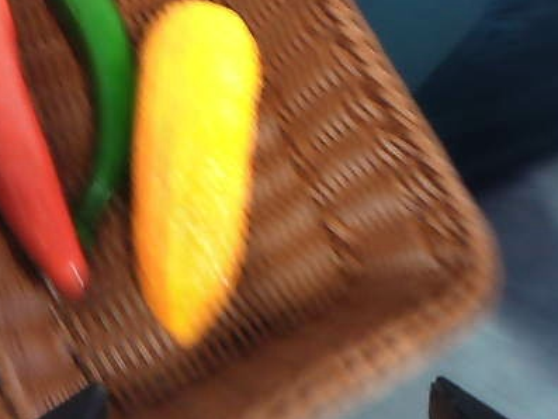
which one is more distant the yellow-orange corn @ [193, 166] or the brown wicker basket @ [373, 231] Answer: brown wicker basket
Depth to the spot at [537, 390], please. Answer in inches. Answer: 12.5
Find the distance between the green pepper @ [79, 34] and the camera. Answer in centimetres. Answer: 27.8
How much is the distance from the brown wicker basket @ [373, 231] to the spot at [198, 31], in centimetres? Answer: 11.5
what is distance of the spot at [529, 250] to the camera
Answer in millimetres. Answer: 345
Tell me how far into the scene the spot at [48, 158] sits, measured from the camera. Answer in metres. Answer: 0.254
